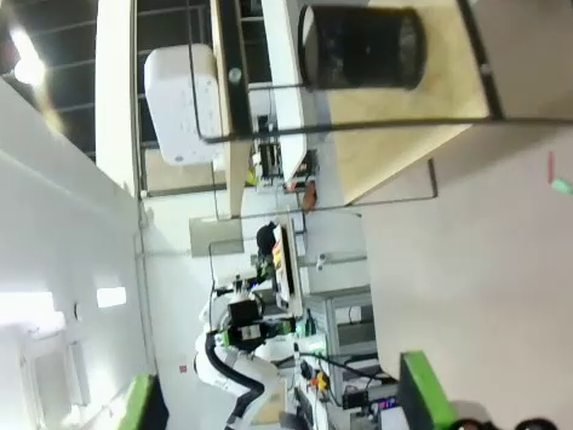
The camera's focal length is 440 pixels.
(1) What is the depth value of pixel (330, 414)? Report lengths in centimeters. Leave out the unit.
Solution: 215.0
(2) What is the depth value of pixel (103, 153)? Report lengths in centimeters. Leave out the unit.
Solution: 516.1
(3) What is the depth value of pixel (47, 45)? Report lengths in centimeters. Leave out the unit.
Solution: 516.3
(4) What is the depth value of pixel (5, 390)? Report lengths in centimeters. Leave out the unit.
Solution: 202.0
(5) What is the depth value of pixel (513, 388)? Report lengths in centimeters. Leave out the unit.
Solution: 50.7
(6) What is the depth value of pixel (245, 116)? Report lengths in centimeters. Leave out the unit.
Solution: 25.8
